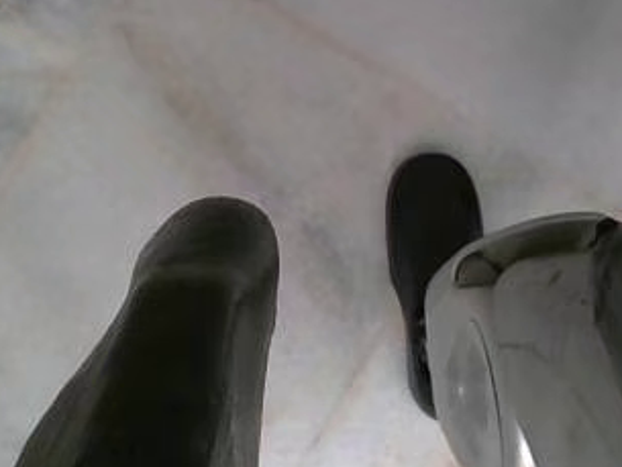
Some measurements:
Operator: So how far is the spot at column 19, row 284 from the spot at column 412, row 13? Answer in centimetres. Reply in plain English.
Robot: About 36.6 centimeters, straight-line.
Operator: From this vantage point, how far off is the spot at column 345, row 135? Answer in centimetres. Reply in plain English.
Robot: Roughly 62.6 centimeters from the viewpoint.
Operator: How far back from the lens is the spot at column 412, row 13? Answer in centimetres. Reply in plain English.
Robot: Its depth is about 61.3 centimeters.
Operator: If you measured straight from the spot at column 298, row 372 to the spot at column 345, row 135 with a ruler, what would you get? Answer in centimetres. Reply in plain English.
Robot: My estimate is 18.4 centimeters.
